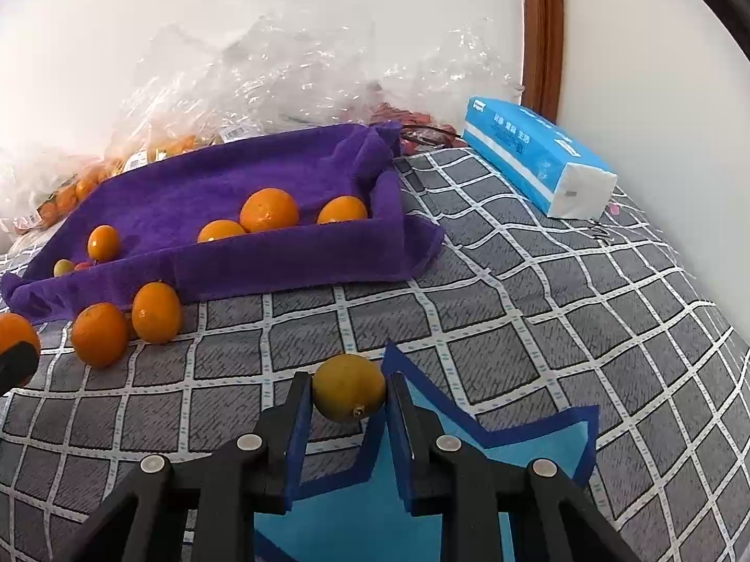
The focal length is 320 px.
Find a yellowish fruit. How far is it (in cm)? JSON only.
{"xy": [349, 387], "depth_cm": 10.4}
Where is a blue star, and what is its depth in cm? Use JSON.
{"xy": [395, 520], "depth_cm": 9.7}
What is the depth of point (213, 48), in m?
0.305
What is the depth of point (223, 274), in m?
0.174
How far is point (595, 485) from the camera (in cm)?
8.7
